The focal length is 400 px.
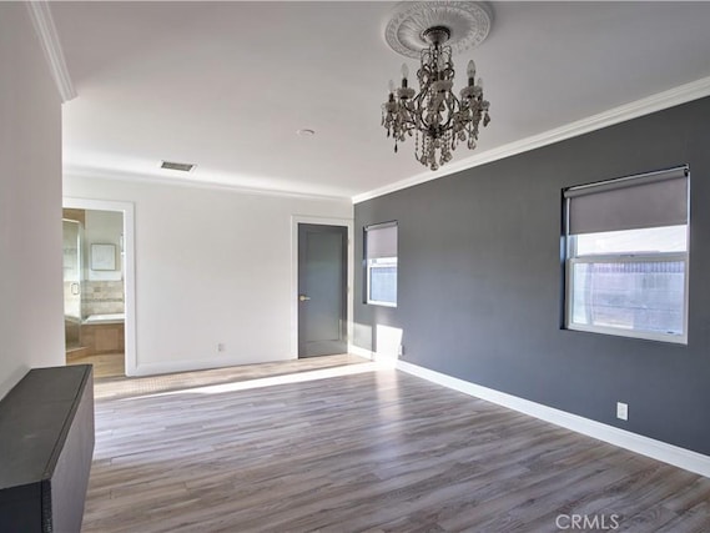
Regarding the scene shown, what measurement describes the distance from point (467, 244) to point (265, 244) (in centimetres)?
302

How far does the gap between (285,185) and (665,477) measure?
16.4 feet

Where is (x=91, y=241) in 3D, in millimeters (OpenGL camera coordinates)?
(-4485, 426, -7092)

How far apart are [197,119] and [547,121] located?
281 cm

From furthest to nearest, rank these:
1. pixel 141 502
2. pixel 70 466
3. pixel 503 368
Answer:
pixel 503 368, pixel 141 502, pixel 70 466

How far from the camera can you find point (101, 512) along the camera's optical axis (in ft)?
7.49

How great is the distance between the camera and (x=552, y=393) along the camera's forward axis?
11.5 feet

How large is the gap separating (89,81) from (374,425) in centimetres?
328

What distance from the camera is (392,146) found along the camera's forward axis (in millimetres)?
3916

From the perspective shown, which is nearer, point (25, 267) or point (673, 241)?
point (25, 267)

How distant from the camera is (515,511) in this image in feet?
7.35

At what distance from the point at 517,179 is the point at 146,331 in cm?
474

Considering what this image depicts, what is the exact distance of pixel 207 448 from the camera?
3.10 metres

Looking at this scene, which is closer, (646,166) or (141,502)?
(141,502)

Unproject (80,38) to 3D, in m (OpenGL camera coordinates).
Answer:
(-1.43, 1.19, -2.17)

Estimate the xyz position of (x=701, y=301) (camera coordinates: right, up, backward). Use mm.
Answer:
(2270, -229, -2561)

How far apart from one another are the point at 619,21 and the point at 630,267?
1813 millimetres

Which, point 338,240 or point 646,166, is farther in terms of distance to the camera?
point 338,240

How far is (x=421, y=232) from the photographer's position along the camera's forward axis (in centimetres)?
513

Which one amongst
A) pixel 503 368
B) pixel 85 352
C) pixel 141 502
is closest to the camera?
pixel 141 502

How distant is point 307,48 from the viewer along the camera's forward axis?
2217mm

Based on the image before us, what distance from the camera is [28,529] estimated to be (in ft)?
3.03

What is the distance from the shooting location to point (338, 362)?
5.99 meters
